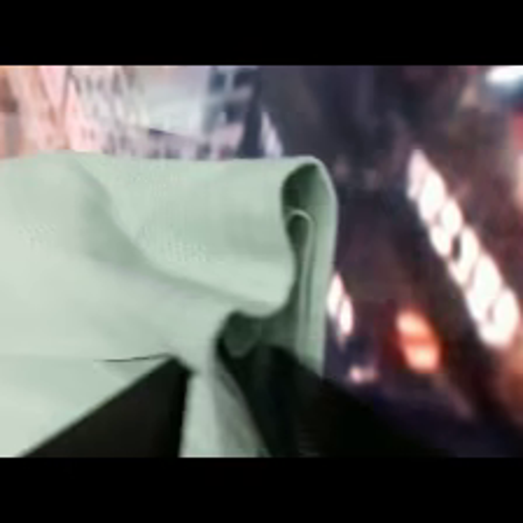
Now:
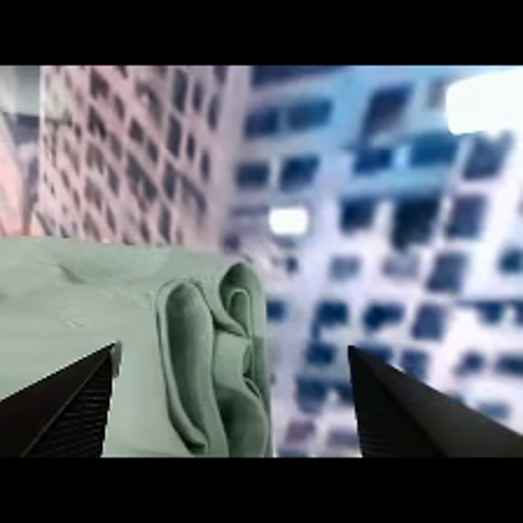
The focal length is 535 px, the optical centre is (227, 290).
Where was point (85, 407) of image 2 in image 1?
on the gripper
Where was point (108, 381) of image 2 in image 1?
on the gripper
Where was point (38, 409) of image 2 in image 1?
on the gripper
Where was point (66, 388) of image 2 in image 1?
on the gripper
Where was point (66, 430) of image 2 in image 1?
on the gripper
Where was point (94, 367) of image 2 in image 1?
on the gripper
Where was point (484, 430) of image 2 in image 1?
on the gripper
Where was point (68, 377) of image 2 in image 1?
on the gripper
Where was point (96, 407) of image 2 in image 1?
on the gripper
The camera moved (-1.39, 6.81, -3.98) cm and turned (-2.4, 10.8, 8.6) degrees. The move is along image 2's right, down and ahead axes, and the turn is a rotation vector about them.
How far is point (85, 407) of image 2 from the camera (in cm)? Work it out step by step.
In image 1: it moves with the camera, so can't triangulate
Estimated depth: about 15.9 cm
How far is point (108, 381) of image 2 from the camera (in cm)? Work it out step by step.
In image 1: it moves with the camera, so can't triangulate
Estimated depth: about 17.8 cm
